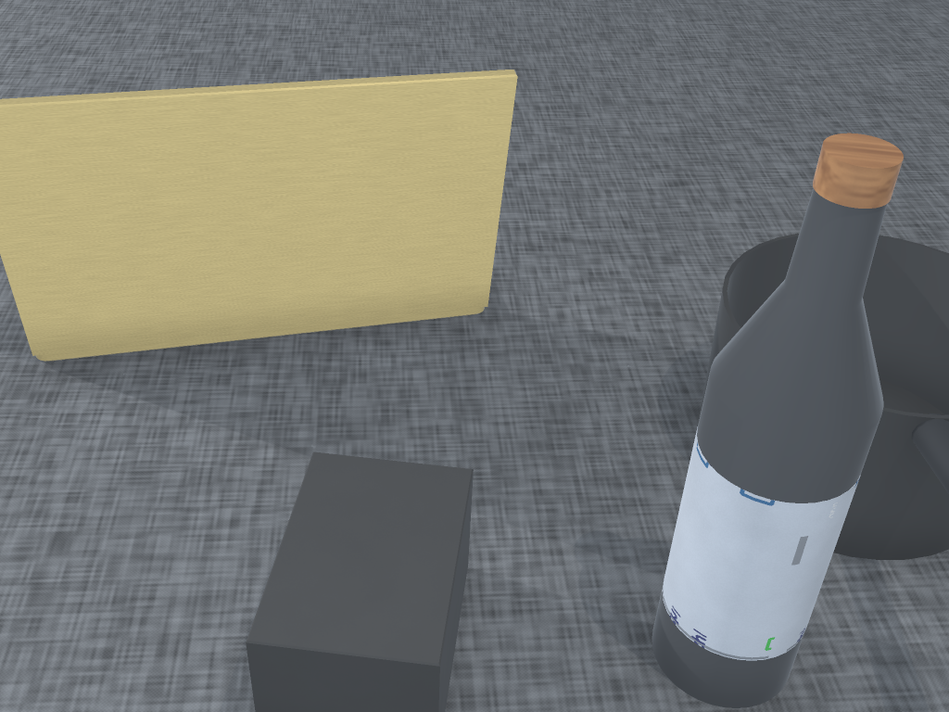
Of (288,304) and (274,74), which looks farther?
(274,74)

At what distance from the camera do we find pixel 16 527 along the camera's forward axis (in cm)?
63.7

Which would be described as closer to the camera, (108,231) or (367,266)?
(108,231)

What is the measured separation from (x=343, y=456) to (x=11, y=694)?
0.207 m

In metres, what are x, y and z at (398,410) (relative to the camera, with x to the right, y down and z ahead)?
(-0.053, 0.038, 0.739)

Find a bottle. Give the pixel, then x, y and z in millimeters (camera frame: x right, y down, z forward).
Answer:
(779, 449), at (130, 40, 451)

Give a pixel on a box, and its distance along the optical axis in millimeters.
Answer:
(364, 590), 509 millimeters

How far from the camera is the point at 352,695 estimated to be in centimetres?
49.7

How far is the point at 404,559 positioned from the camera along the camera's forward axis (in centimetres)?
52.5

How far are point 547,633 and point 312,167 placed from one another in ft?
1.086

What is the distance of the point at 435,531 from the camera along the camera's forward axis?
541mm

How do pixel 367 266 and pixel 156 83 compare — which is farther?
pixel 156 83

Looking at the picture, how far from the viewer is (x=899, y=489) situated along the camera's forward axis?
608 millimetres

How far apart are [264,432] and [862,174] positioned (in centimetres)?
44.4

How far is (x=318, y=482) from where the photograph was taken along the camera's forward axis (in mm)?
566

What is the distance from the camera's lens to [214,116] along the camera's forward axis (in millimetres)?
650

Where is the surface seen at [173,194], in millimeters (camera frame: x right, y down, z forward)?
(-194, -104, 685)

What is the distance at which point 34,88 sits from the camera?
1.143 metres

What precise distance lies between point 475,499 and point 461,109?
25.1cm
